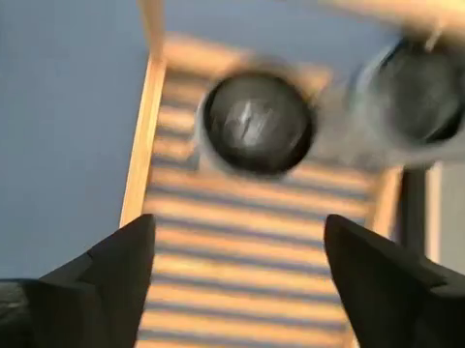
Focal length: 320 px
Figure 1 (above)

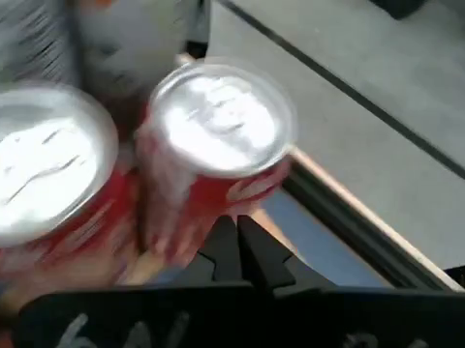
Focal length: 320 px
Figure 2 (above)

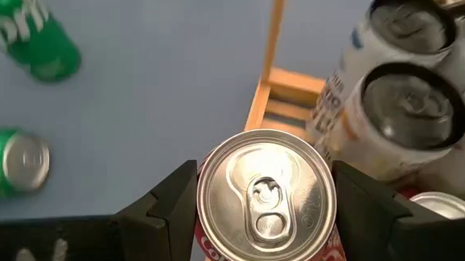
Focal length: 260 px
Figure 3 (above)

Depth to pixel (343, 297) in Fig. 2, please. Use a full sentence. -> The distance between the camera and pixel (343, 297) in Fig. 2 comes out to 4.0 cm.
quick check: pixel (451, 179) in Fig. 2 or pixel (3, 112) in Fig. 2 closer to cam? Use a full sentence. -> Measured from the camera, the closer of pixel (451, 179) in Fig. 2 and pixel (3, 112) in Fig. 2 is pixel (3, 112) in Fig. 2.
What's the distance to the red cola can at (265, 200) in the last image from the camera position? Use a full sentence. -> The depth of the red cola can at (265, 200) in the last image is 9.7 cm.
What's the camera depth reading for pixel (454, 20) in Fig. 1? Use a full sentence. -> The camera sees pixel (454, 20) in Fig. 1 at a depth of 14.9 cm.
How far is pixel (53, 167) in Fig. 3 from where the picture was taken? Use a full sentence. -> The distance from the camera to pixel (53, 167) in Fig. 3 is 27.6 cm.
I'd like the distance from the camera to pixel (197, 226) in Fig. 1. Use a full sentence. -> Looking through the camera, pixel (197, 226) in Fig. 1 is about 28.9 cm away.
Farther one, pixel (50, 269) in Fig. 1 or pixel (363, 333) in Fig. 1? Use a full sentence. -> Of pixel (50, 269) in Fig. 1 and pixel (363, 333) in Fig. 1, the more remote from the camera is pixel (50, 269) in Fig. 1.
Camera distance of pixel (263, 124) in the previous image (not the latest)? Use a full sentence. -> The camera is separated from pixel (263, 124) in the previous image (not the latest) by 11.9 cm.
